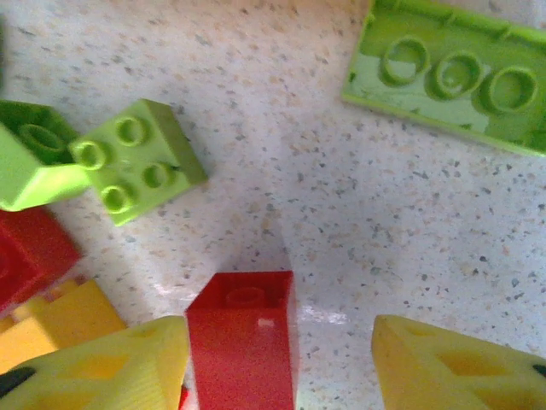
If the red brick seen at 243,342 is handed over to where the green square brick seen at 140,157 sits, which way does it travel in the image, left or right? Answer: left
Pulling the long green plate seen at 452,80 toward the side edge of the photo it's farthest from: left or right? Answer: left
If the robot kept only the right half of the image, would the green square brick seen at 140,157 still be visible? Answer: no
